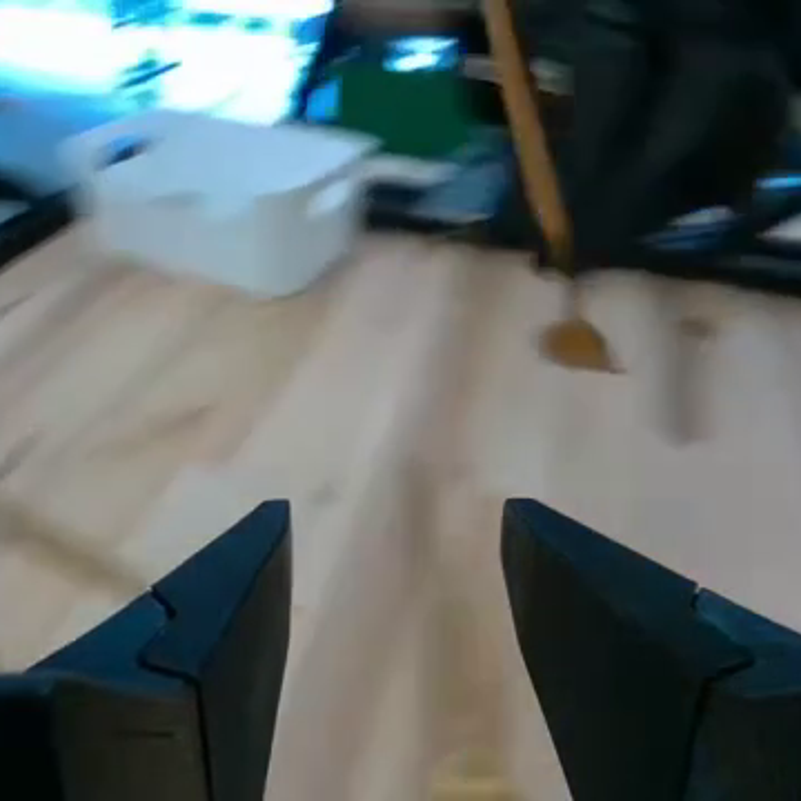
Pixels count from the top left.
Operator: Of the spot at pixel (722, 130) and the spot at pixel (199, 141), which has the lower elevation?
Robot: The spot at pixel (199, 141).
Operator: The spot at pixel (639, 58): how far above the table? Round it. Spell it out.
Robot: Eight inches.
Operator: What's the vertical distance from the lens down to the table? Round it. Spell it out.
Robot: Ten inches.
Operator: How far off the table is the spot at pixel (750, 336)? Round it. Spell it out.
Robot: Zero inches.
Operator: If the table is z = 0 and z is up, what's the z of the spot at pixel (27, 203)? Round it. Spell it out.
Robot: One inch.
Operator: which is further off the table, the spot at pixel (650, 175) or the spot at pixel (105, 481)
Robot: The spot at pixel (650, 175).
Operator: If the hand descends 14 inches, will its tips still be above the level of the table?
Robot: No.
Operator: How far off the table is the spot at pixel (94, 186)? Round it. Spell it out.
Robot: Two inches.
